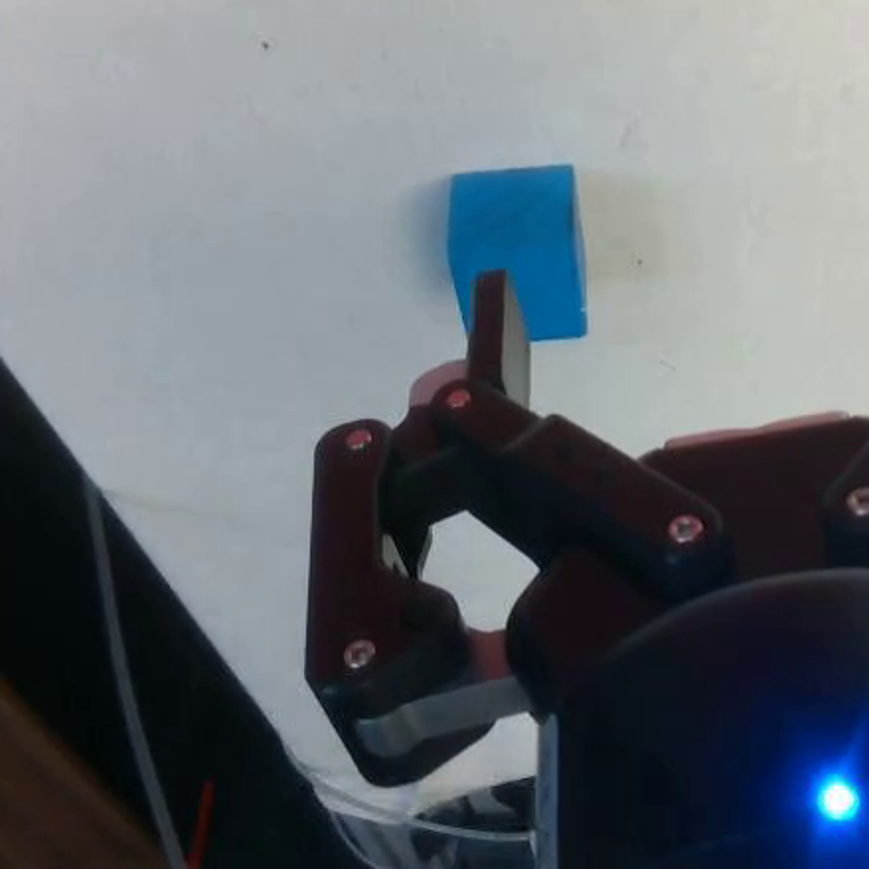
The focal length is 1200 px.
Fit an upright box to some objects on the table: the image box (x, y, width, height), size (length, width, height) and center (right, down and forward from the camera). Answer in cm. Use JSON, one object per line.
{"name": "blue cube", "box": [448, 166, 139, 174], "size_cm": [5.1, 4.7, 5.1], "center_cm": [3.5, -7.4, 47.7]}

